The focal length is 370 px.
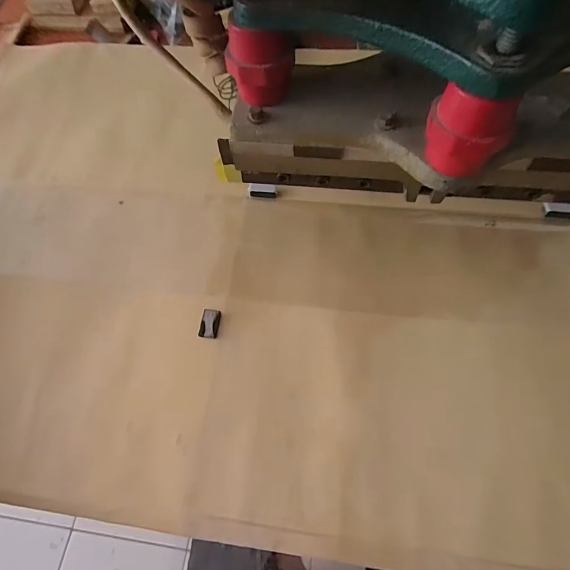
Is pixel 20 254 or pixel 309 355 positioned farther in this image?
pixel 20 254

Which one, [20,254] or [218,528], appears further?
[20,254]

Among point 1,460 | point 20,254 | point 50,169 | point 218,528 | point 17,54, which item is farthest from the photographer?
point 17,54

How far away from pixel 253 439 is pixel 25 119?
422 millimetres

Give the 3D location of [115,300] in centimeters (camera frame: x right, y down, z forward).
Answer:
(-14.2, 1.3, 31.0)

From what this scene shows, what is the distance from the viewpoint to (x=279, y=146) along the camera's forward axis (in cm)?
23.7

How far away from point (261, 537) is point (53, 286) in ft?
0.840

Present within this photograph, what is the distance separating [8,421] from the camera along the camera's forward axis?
270mm

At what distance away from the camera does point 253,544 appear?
0.229m

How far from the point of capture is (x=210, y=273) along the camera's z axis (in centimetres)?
31.6

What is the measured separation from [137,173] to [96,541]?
42.31 inches

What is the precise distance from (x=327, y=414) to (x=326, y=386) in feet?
0.065

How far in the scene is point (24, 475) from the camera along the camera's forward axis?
0.835ft

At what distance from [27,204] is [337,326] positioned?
12.36 inches

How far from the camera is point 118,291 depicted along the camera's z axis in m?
0.314

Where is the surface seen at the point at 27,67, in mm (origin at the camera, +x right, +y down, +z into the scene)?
(-308, -260, 443)

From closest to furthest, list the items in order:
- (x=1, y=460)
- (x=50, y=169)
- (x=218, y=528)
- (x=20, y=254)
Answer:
1. (x=218, y=528)
2. (x=1, y=460)
3. (x=20, y=254)
4. (x=50, y=169)

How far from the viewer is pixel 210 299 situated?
301 mm

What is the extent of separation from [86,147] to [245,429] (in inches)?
13.15

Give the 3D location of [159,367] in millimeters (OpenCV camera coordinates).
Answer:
(-96, 62, 281)

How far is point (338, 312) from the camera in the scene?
0.961 feet

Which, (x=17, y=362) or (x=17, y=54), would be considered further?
(x=17, y=54)

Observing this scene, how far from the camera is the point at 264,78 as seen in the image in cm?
21.3
